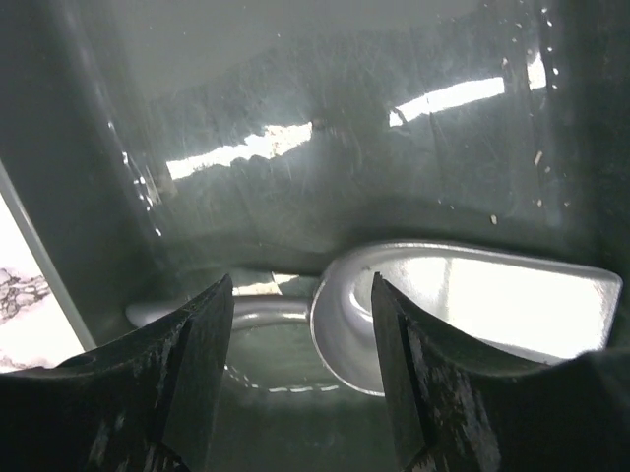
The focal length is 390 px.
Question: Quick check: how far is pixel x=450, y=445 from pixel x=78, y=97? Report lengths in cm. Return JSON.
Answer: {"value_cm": 21.9}

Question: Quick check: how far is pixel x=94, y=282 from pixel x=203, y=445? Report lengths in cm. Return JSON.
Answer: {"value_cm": 11.2}

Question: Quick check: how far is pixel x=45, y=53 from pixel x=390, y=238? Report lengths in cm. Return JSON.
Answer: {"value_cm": 19.3}

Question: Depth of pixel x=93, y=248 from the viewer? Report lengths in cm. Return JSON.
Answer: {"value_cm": 18.4}

